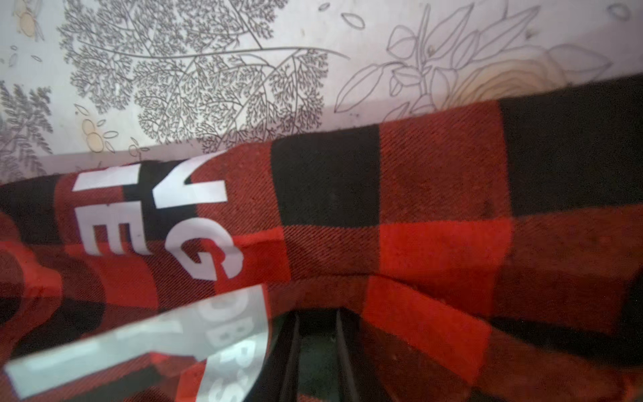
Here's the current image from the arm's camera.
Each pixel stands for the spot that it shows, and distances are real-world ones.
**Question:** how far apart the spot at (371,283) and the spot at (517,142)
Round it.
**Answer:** about 6 cm

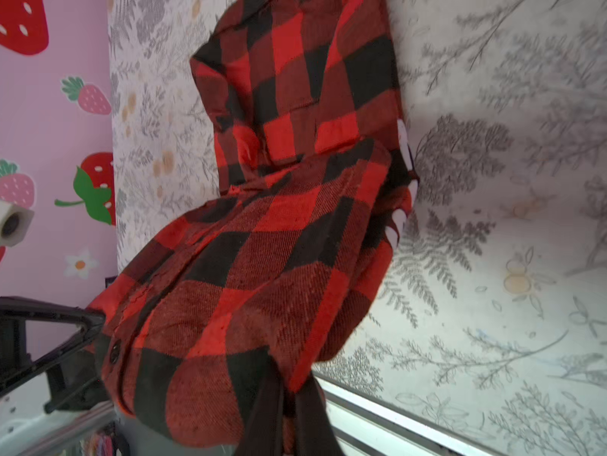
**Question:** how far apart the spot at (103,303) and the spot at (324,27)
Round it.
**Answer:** about 32 cm

